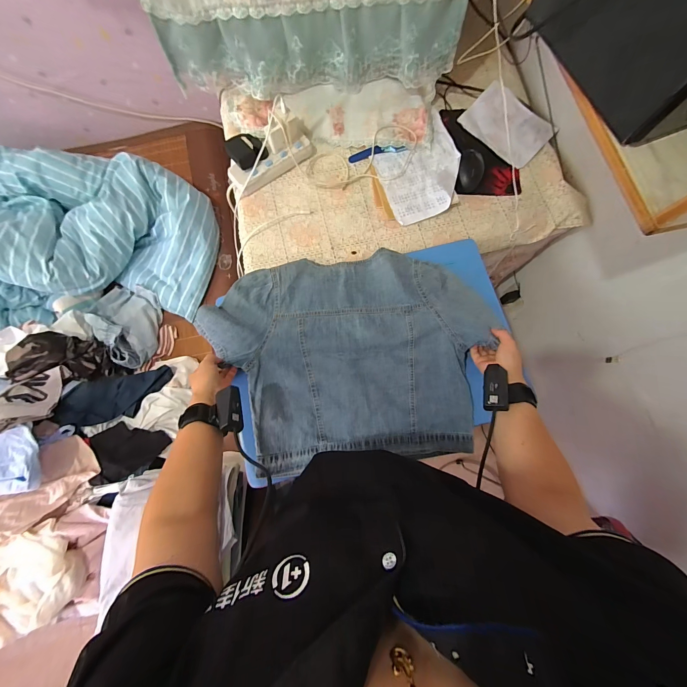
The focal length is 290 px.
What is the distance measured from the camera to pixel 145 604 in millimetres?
219

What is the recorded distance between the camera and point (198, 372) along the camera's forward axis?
49.7 centimetres

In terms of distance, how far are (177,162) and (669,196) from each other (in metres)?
1.357

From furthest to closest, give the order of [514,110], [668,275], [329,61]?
[514,110]
[329,61]
[668,275]

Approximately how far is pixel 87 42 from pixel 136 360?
0.946m

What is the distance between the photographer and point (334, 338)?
0.600 metres

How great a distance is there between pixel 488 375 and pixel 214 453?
1.395 feet

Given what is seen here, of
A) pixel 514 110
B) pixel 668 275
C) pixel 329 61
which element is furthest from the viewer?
pixel 514 110

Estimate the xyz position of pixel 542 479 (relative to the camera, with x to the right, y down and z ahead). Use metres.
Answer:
(0.242, 0.165, 0.354)

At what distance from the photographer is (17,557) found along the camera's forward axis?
2.414ft

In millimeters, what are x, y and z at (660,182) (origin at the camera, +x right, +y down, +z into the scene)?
(394, -201, 362)

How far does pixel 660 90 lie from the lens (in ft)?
1.045

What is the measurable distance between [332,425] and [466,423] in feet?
0.853

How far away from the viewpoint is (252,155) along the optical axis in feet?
2.120

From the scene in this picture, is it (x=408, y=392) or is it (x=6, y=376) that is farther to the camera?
(x=6, y=376)

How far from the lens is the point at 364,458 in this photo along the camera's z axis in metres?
0.398

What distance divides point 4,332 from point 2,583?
2.111ft

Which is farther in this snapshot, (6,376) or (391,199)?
(6,376)

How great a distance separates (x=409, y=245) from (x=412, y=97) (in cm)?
37.1

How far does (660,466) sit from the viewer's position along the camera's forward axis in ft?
2.139

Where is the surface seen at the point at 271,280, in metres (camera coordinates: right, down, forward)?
(-0.155, -0.135, 0.624)

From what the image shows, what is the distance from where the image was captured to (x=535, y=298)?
0.935 meters

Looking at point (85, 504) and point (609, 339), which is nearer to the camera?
point (609, 339)
